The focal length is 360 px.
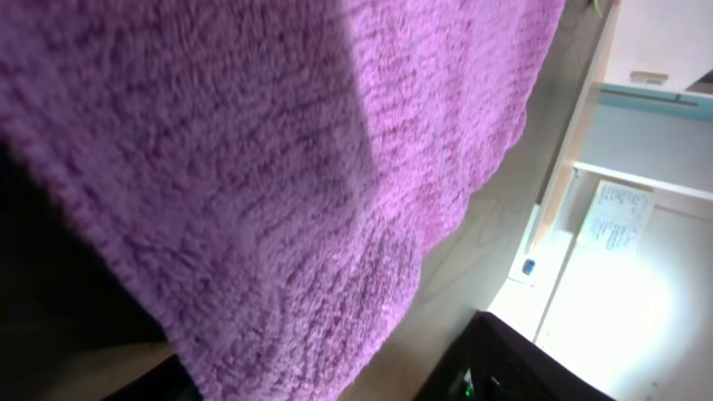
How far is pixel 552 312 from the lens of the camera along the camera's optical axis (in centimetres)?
274.3

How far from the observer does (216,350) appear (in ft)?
0.242

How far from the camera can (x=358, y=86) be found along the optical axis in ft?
0.315

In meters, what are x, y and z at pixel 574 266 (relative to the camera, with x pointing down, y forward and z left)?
(0.495, 2.708, -1.619)

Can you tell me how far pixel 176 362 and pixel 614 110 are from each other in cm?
295.4

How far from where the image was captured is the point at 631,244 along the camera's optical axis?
8.294ft

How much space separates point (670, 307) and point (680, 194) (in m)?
0.760

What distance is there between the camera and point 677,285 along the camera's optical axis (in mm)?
2363

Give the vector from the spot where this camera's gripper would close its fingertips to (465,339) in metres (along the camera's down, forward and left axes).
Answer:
(0.153, 0.393, -0.144)

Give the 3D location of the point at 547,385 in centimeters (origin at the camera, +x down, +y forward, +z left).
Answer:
(3.1, 5.9, -3.1)

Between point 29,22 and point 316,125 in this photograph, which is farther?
point 316,125

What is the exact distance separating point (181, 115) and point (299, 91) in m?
0.027

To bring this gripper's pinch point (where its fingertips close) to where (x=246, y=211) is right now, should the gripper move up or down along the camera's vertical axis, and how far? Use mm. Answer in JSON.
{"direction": "up", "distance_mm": 32}

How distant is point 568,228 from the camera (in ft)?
9.069

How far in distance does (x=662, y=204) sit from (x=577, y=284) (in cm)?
78.3

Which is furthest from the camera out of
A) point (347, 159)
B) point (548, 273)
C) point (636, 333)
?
point (548, 273)

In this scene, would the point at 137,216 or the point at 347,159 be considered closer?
the point at 137,216

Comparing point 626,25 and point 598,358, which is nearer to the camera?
point 626,25

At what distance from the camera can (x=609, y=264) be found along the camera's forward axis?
2.583 meters

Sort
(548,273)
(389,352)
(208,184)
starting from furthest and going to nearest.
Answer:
(548,273)
(389,352)
(208,184)

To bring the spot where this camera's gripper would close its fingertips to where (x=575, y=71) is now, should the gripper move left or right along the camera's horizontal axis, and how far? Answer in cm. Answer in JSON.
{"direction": "right", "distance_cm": 38.7}

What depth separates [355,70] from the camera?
0.093 meters

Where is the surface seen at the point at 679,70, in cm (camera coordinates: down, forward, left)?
(-55.9, 153.5, -137.0)

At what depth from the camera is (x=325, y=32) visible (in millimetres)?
81

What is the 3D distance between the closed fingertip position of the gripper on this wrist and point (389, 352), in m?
0.146

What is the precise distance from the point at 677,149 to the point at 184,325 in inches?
114.86
